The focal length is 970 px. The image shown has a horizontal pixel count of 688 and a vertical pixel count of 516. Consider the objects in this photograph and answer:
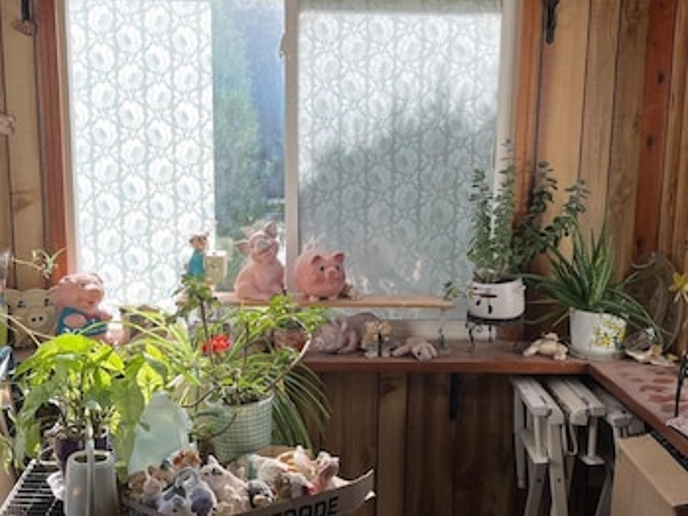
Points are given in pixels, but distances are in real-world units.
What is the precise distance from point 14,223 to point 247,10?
99 centimetres

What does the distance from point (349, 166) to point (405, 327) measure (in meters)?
0.56

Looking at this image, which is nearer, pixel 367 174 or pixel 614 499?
pixel 614 499

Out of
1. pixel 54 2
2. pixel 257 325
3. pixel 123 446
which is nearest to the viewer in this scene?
pixel 123 446

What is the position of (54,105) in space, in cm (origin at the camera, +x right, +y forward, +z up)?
(-89, 301, 47)

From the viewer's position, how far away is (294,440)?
114 inches

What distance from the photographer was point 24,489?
2109 millimetres

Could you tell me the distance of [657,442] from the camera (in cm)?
253

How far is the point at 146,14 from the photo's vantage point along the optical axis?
9.88ft

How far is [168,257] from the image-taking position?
3.10m

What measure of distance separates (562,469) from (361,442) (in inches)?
28.2

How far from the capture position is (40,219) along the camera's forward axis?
308cm

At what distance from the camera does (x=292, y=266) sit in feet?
10.4

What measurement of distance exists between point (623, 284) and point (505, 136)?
61cm

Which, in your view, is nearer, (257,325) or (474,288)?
(257,325)

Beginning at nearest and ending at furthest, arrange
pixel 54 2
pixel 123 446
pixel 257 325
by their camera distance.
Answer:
pixel 123 446 < pixel 257 325 < pixel 54 2

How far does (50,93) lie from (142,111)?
0.28 m

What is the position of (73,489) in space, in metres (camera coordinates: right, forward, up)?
(-0.52, 1.85, -0.45)

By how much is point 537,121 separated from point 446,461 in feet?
3.85

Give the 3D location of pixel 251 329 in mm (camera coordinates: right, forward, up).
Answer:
(-231, 2414, -180)

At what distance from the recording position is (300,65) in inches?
121

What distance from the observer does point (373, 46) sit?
3.09 meters

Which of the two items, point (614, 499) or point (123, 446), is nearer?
point (123, 446)
